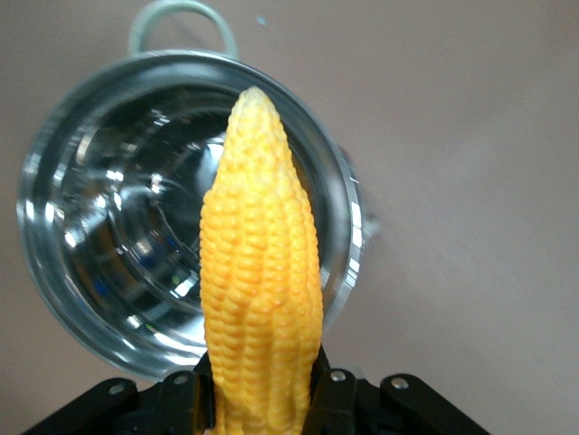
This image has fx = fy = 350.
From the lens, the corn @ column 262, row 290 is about 111 millimetres away.
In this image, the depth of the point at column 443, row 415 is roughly 94 millimetres.
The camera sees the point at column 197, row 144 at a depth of 316 millimetres.
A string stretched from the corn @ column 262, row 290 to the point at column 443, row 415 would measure 61 millimetres.
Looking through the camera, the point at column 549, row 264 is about 374 millimetres away.
